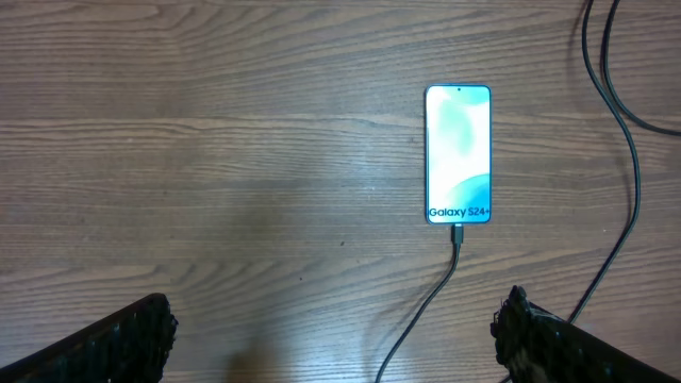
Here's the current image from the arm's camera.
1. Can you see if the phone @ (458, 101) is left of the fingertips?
No.
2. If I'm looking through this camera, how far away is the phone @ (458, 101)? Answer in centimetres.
39.1
